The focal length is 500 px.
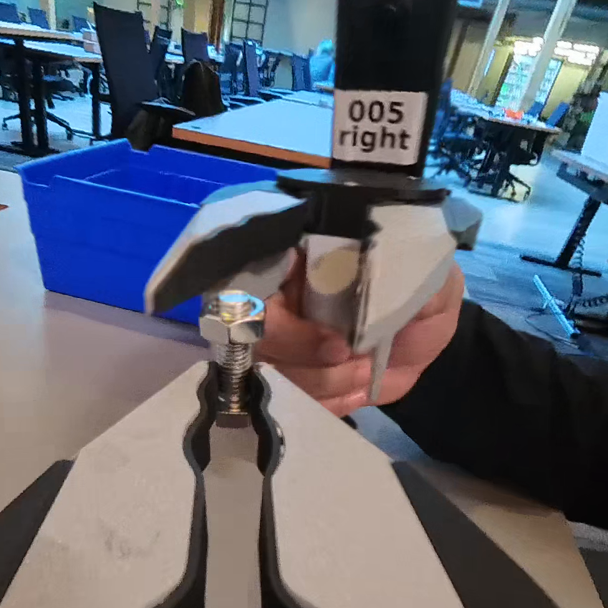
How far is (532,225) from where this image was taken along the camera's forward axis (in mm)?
5166

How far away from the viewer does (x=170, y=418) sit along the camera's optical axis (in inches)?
3.97

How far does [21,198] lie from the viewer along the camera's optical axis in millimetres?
670

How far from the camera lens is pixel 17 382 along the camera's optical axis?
12.14 inches

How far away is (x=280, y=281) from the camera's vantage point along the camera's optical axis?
0.219 meters

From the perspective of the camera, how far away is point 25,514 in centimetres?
7.1

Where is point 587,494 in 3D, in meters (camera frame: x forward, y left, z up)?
(0.303, -0.163, -0.116)

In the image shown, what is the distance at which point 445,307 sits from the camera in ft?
0.776

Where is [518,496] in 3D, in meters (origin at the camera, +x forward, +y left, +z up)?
(0.313, -0.129, -0.123)

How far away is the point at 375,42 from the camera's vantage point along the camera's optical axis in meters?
0.231

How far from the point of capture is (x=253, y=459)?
290mm
